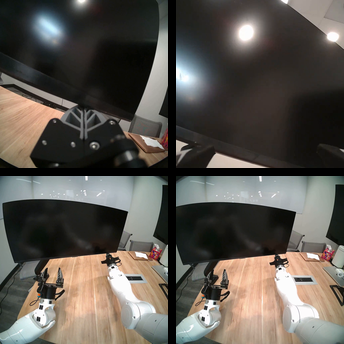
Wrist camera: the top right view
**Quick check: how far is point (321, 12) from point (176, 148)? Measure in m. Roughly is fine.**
Around 2.86 meters, point to point.

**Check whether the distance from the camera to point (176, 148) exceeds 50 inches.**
yep

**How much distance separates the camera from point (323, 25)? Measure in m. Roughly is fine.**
Looks like 2.43 meters.

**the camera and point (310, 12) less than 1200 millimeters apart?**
nope

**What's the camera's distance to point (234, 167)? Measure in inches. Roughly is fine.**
Approximately 86 inches.

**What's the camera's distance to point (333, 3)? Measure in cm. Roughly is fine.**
About 209 centimeters from the camera.

